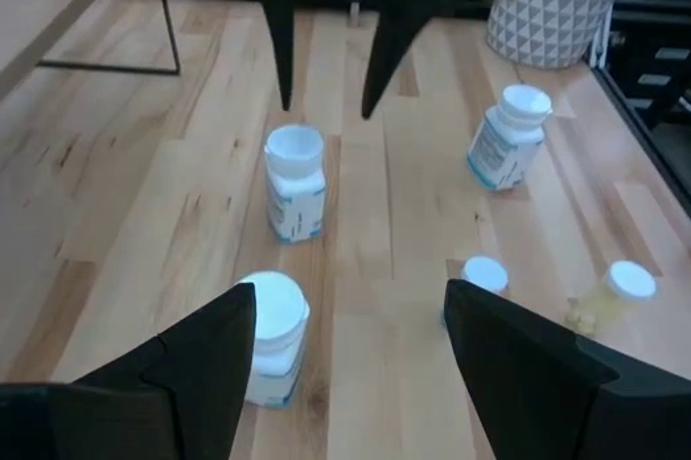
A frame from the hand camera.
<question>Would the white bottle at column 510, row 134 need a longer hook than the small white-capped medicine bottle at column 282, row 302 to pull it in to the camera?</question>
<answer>yes</answer>
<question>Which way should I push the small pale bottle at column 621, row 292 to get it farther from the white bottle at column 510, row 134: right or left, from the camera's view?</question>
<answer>right</answer>
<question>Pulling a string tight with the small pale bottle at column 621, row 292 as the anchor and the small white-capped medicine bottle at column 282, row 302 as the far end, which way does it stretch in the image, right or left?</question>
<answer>left</answer>
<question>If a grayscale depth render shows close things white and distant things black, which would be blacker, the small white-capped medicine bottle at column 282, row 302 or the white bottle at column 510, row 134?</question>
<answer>the white bottle</answer>
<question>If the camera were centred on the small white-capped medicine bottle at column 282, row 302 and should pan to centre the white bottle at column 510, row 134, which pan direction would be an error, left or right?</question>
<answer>left</answer>
